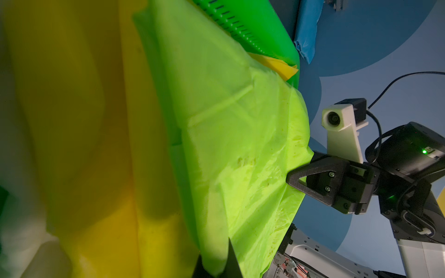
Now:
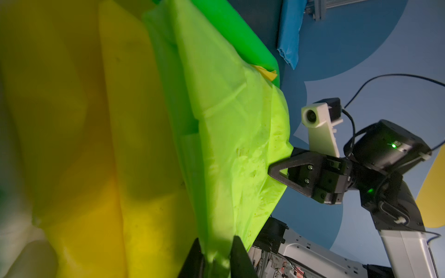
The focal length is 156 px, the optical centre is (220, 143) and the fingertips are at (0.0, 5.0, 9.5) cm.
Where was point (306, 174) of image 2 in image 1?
[327, 182]
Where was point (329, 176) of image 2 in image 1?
[353, 184]
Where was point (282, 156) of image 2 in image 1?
[302, 163]
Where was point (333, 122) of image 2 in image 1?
[358, 125]
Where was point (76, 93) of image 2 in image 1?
[95, 89]
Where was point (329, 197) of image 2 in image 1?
[353, 207]
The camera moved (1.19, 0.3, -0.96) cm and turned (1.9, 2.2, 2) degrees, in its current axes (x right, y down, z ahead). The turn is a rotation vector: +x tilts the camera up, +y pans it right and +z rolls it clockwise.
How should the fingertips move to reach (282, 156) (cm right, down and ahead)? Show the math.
In image 1: (302, 163)
Lens distortion: small, but non-square pixels can throw off triangulation
Depth by eye ≈ 23.6 cm
Right of the camera ≈ 9.4 cm
Down from the camera ≈ 1.8 cm
From the fingertips = (right, down, depth) - fingertips = (9.4, 1.8, 23.6) - (0.0, 5.0, 9.5) = (9.4, -3.2, 14.1) cm
Is that point where the fingertips would close? no
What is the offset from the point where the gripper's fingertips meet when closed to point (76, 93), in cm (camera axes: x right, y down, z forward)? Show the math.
In image 1: (95, 89)
Lens distortion: small
Corrected for the turn = (95, 89) rotated by (-1.9, -2.2, -2) degrees = (84, 98)
Parallax in x = 84 - 76 = 8 px, too small to triangulate
Depth by eye ≈ 7.6 cm
Right of the camera = (x - centre x) · depth / focal length = (76 - 220) · 7.6 / 156 = -7.0 cm
Down from the camera = (y - centre y) · depth / focal length = (93 - 143) · 7.6 / 156 = -2.4 cm
From the fingertips = (right, down, depth) - fingertips = (-7.0, -2.4, 7.6) - (0.0, 5.0, 9.5) = (-7.0, -7.4, -1.9) cm
Is that point where the fingertips would close? no
